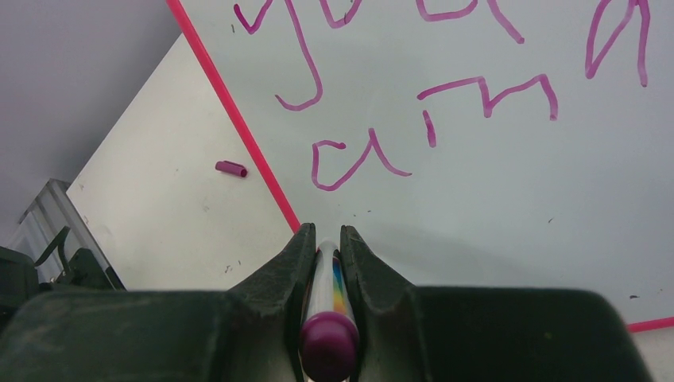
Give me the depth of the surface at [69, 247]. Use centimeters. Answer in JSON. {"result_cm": 48.0}
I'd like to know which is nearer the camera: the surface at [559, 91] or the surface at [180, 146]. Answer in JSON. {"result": "surface at [559, 91]"}
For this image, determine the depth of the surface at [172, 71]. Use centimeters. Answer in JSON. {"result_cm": 53.3}
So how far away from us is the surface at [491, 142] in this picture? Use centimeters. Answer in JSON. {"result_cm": 16.5}
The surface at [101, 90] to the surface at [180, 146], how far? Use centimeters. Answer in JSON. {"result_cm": 22.3}
